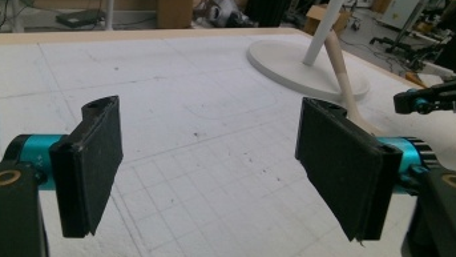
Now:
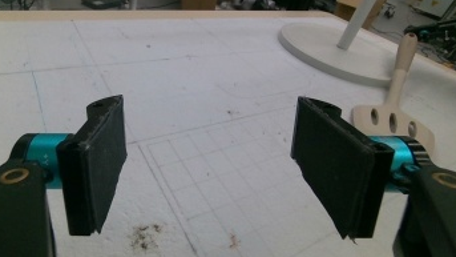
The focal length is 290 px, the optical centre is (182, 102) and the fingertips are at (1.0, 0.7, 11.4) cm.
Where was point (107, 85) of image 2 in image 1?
[71, 112]
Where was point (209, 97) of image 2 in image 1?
[176, 120]
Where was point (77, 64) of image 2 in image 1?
[41, 90]
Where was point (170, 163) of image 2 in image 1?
[134, 191]
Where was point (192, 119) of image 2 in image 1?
[157, 143]
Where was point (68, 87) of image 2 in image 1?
[30, 115]
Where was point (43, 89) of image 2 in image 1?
[2, 119]
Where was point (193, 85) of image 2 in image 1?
[160, 108]
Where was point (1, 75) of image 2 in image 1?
out of view
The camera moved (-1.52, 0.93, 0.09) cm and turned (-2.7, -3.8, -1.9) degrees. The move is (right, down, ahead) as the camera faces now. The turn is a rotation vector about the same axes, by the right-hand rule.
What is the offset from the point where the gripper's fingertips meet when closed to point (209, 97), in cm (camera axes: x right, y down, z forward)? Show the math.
In image 1: (176, 120)
Lens distortion: small
With the camera's turn undone = (176, 120) rotated by (2.7, 3.8, 1.9) degrees = (195, 106)
Disparity in x = 195 − 209 = -14 px
Pixels from centre = 195 − 182 = 13 px
Depth = (focal length × move right − pixels from centre × move ahead) ÷ disparity = (290 × (-1.52) − 13 × 0.09) ÷ (-14) = (-440.8 − 1.17) ÷ (-14) = -441.97 ÷ (-14) = 31.6 cm
Right of the camera = (x − centre x) × depth ÷ focal length = (209 − 182) × 31.6 ÷ 290 = 2.9 cm
Down from the camera = (y − centre y) × depth ÷ focal length = (97 − 102) × 31.6 ÷ 290 = -0.5 cm
From the fingertips = (right, down, depth) − fingertips = (2.9, -0.5, 31.6) − (1.0, 0.7, 11.4) = (1.9, -1.2, 20.2) cm
Would the fingertips close on that exact spot? no
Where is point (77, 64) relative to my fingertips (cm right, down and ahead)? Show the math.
In image 1: (41, 90)
Lens distortion: small
With the camera's turn undone = (41, 90) rotated by (2.7, 3.8, 1.9) degrees = (64, 73)
Disparity in x = 64 − 77 = -13 px
Pixels from centre = 64 − 182 = -118 px
Depth = (focal length × move right − pixels from centre × move ahead) ÷ disparity = (290 × (-1.52) − (-118) × 0.09) ÷ (-13) = (-440.8 − (-10.62)) ÷ (-13) = -430.18 ÷ (-13) = 33.1 cm
Right of the camera = (x − centre x) × depth ÷ focal length = (77 − 182) × 33.1 ÷ 290 = -12.0 cm
Down from the camera = (y − centre y) × depth ÷ focal length = (64 − 102) × 33.1 ÷ 290 = -4.3 cm
From the fingertips = (right, down, depth) − fingertips = (-12.0, -4.3, 33.1) − (1.0, 0.7, 11.4) = (-13.0, -5.0, 21.7) cm
Would the fingertips close on that exact spot? no
